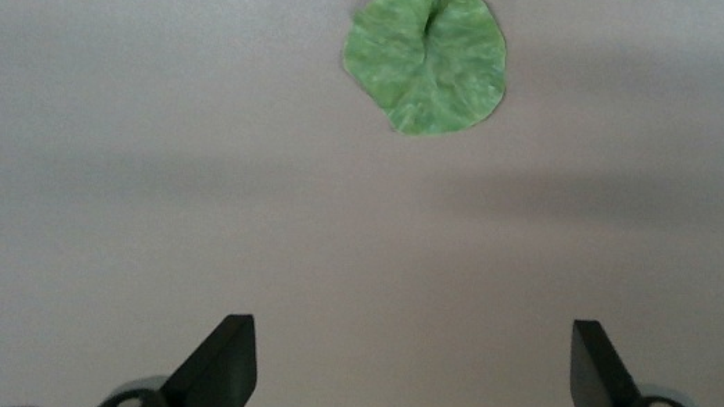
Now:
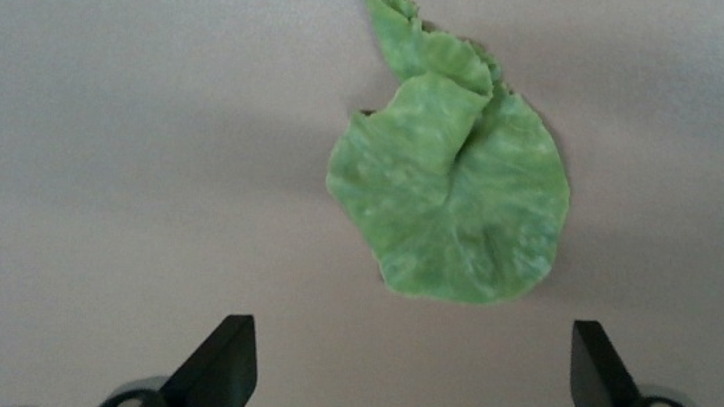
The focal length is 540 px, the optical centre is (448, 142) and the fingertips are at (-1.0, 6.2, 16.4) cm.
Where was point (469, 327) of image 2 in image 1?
[457, 150]
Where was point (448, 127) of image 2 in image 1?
[416, 5]
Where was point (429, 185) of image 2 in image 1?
[411, 51]
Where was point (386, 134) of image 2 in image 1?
[377, 19]
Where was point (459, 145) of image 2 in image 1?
[425, 19]
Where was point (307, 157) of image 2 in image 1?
[327, 55]
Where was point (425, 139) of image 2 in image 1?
[403, 16]
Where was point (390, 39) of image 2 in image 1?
out of view
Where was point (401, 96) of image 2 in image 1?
out of view
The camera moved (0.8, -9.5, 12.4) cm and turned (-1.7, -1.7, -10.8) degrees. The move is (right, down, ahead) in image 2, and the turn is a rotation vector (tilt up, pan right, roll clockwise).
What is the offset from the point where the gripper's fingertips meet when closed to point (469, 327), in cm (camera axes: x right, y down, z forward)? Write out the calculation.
In image 1: (457, 150)
Lens distortion: small
Corrected for the turn = (457, 150) rotated by (1.7, 1.7, 10.8) degrees = (473, 137)
Shift in y = 137 - 327 = -190 px
Pixels from centre = 137 - 142 = -5 px
Depth = (focal length × move down - pixels from centre × move ahead) / shift = (540 × (-9.5) - (-5) × 12.4) / (-190) = (-5130 - (-62)) / (-190) = -5068 / (-190) = 26.7 cm
Right of the camera = (x - centre x) × depth / focal length = (469 - 448) × 26.7 / 540 = 1.0 cm
Down from the camera = (y - centre y) × depth / focal length = (327 - 142) × 26.7 / 540 = 9.1 cm
From the fingertips = (right, down, depth) - fingertips = (1.0, 9.1, 26.7) - (-1.0, 6.2, 16.4) = (2.0, 2.9, 10.3) cm
Between the fingers? no
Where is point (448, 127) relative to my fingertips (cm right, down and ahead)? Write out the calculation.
In image 1: (416, 5)
Lens distortion: small
Corrected for the turn = (416, 5) rotated by (1.7, 1.7, 10.8) degrees = (460, -14)
Shift in y = -14 - 127 = -141 px
Pixels from centre = -14 - 142 = -156 px
Depth = (focal length × move down - pixels from centre × move ahead) / shift = (540 × (-9.5) - (-156) × 12.4) / (-141) = (-5130 - (-1934.4)) / (-141) = -3195.6 / (-141) = 22.7 cm
Right of the camera = (x - centre x) × depth / focal length = (448 - 448) × 22.7 / 540 = 0.0 cm
Down from the camera = (y - centre y) × depth / focal length = (127 - 142) × 22.7 / 540 = -0.6 cm
From the fingertips = (right, down, depth) - fingertips = (0.0, -0.6, 22.7) - (-1.0, 6.2, 16.4) = (1.0, -6.8, 6.3) cm
Between the fingers? no
